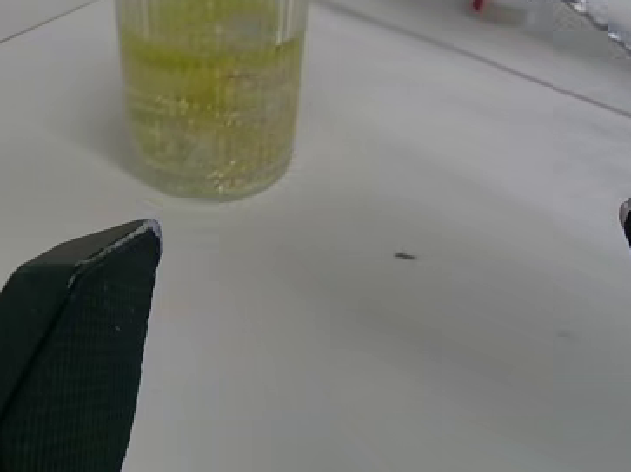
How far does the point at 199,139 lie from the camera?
9.70 inches

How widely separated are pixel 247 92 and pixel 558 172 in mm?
153

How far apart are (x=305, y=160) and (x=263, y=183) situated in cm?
3.3

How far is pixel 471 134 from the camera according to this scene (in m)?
0.326

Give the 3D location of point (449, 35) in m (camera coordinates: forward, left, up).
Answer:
(0.393, -0.078, 0.118)

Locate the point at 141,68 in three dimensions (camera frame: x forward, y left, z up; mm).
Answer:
(240, 61, 59)

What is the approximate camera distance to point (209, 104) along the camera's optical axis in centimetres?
23.9

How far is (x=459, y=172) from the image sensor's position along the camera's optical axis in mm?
304

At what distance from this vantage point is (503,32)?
1.321 ft

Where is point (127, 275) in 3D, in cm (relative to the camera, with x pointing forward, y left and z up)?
(8.8, 2.4, -0.5)

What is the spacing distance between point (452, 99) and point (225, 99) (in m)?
0.150

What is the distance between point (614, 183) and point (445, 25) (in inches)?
5.98

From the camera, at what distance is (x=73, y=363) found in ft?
0.234

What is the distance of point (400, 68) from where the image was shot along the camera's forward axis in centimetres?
36.3

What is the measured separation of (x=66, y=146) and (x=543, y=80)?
0.246 m

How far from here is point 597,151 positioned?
12.74 inches

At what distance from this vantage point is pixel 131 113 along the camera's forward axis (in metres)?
0.261

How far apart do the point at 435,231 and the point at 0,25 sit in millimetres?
257
